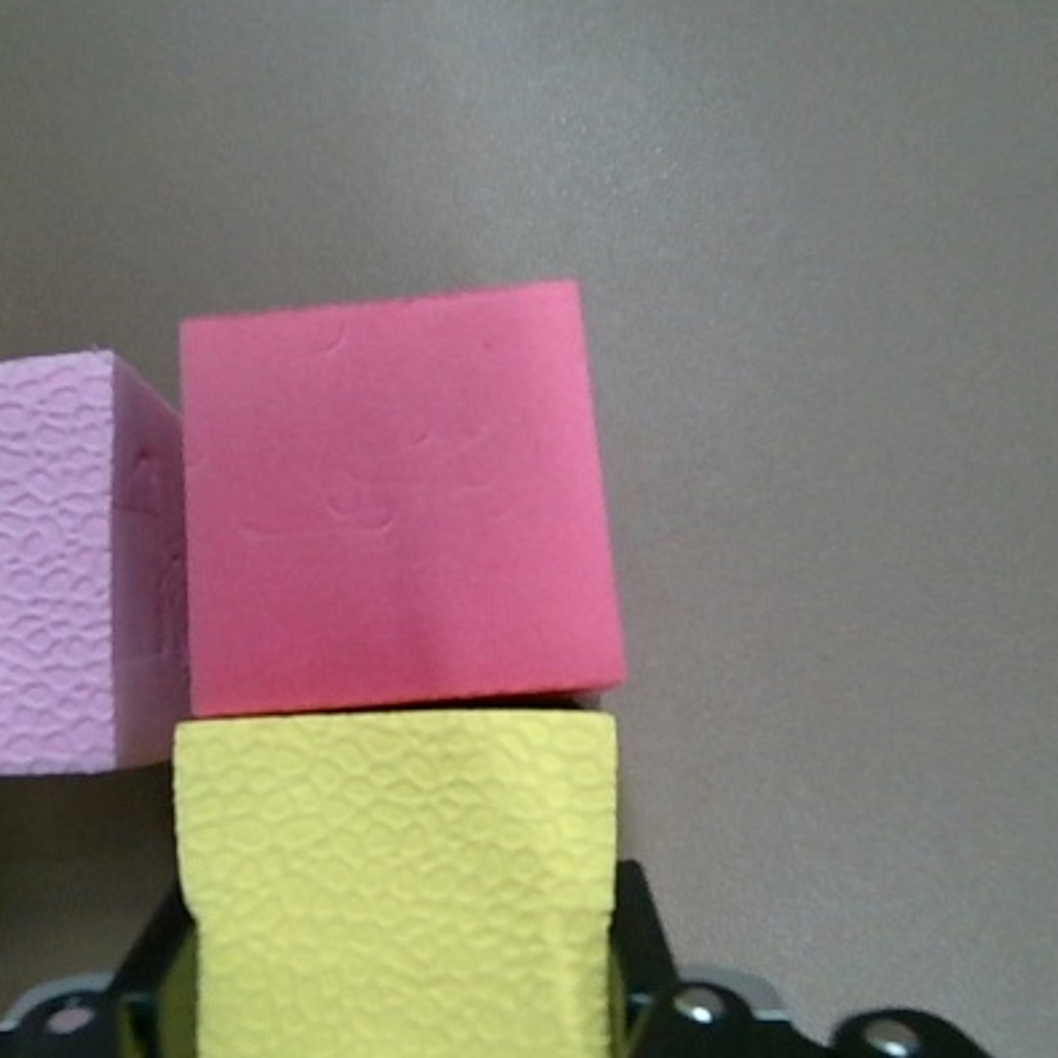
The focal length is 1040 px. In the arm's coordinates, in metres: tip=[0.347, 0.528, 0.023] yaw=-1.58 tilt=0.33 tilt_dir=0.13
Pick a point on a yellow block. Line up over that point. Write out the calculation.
Yellow block: at (397, 874)
Where the gripper would land: (415, 909)
Gap right in the picture ≈ 0.001 m
Gap up in the picture ≈ 0.008 m
Picture right, in the arm's axes = (cos(yaw), sin(yaw)) = (cos(-1.58), sin(-1.58)) = (-0.009, -1.000)
Picture up, in the arm's axes = (-sin(yaw), cos(yaw)) = (1.000, -0.009)
Move = gap right × picture right + gap up × picture up = 0.001 × (-0.009, -1.000) + 0.008 × (1.000, -0.009) = (0.008, -0.001) m
Goal = tip + move = (0.347, 0.528) + (0.008, -0.001) = (0.355, 0.527) m
Distance to move = √(0.008² + (-0.001)²) = 0.008 m
Lined up before moving (within 0.02 m)? 0.008 < 0.02, so yes
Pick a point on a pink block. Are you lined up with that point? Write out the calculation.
Pink block: at (397, 515)
Where the gripper would land: (415, 909)
Gap right in the picture ≈ 0.001 m
Gap up in the picture ≈ 0.056 m
Picture right, in the arm's axes = (cos(yaw), sin(yaw)) = (cos(-1.58), sin(-1.58)) = (-0.009, -1.000)
Picture up, in the arm's axes = (-sin(yaw), cos(yaw)) = (1.000, -0.009)
Move = gap right × picture right + gap up × picture up = 0.001 × (-0.009, -1.000) + 0.056 × (1.000, -0.009) = (0.056, -0.002) m
Goal = tip + move = (0.347, 0.528) + (0.056, -0.002) = (0.403, 0.526) m
Distance to move = √(0.056² + (-0.002)²) = 0.056 m
Lined up (within 0.02 m)? 0.056 ≥ 0.02, so no
